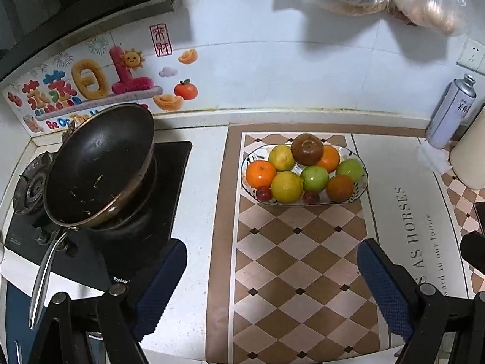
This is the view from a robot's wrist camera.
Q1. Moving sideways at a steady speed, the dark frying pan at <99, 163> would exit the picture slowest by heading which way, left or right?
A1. right

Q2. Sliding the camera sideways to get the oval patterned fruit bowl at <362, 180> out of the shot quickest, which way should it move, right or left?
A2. left

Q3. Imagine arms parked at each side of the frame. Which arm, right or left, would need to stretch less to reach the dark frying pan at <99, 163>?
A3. left

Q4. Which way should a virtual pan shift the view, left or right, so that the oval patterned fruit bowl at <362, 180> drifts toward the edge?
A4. left

